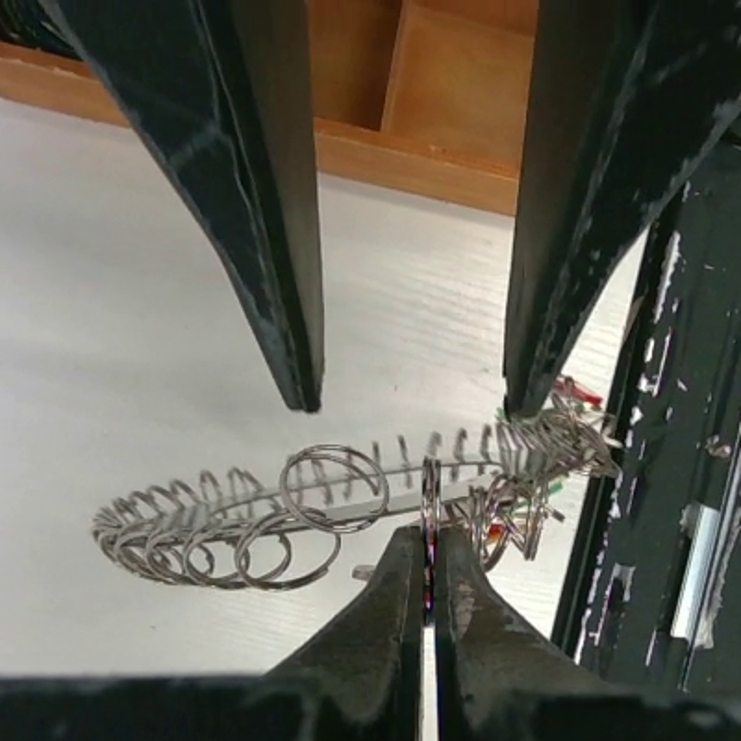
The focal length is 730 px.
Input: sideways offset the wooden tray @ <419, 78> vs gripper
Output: 0.6cm left.
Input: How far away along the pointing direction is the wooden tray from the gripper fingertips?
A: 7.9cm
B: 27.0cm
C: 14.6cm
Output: B
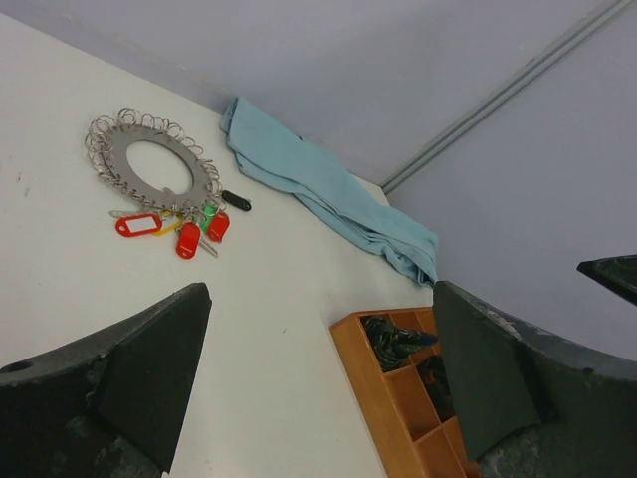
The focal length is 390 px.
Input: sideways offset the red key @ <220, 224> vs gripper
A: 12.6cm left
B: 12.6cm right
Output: A
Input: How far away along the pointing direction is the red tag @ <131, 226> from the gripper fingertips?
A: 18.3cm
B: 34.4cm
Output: A
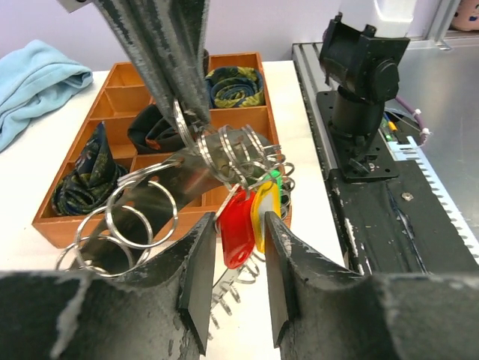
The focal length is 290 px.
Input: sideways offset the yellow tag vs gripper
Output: 1.2cm right.
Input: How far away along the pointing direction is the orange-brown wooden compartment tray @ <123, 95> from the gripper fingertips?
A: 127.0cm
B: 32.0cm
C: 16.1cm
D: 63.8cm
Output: B
